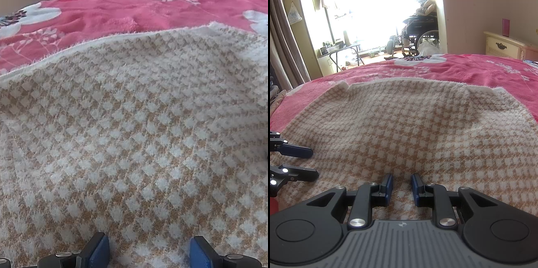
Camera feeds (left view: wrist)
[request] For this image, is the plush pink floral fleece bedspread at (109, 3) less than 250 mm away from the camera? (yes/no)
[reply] No.
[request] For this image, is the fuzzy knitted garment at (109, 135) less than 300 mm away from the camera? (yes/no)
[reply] Yes.
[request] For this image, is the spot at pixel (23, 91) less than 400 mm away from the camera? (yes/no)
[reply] Yes.
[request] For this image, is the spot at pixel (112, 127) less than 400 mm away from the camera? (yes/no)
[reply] Yes.
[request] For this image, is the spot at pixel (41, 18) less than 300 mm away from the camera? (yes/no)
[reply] No.
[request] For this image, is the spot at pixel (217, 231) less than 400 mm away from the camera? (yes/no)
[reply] Yes.
